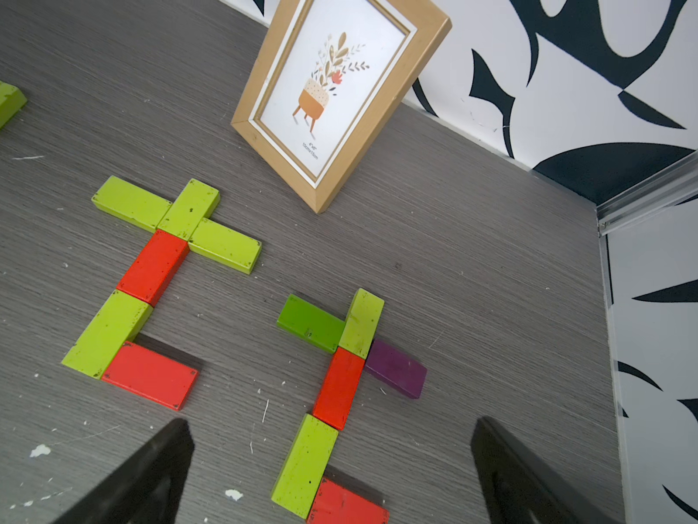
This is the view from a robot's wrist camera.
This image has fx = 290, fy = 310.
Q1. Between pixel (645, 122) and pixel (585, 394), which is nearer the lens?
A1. pixel (585, 394)

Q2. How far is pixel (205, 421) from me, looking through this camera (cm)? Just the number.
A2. 22.9

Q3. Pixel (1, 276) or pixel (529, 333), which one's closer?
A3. pixel (1, 276)

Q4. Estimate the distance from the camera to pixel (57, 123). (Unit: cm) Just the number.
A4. 29.2

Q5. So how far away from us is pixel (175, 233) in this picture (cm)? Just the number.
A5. 26.0

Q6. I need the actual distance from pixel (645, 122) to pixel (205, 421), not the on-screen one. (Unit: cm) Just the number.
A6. 60.9

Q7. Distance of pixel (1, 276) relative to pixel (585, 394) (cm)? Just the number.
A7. 58.1

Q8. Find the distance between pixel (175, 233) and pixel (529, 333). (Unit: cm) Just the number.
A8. 39.3

